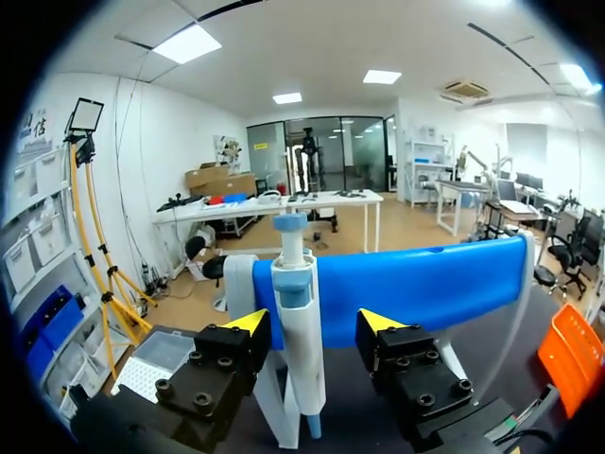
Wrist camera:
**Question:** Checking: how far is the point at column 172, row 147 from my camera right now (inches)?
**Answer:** 86.8 in.

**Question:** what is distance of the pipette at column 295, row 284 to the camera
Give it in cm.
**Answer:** 8.8 cm.

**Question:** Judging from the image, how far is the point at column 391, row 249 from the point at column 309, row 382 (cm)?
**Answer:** 242.6 cm.

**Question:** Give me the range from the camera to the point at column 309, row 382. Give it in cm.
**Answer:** 10.2 cm.

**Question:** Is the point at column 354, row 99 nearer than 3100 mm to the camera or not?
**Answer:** No.

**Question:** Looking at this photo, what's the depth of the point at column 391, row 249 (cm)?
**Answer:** 232.5 cm.

